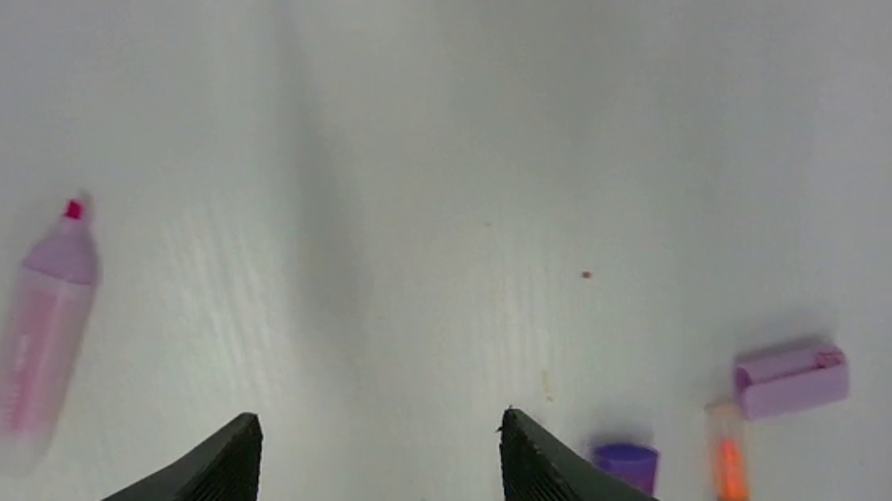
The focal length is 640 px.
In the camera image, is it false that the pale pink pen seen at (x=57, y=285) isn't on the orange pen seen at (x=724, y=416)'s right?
No.

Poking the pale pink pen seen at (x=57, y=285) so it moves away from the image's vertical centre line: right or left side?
Right.

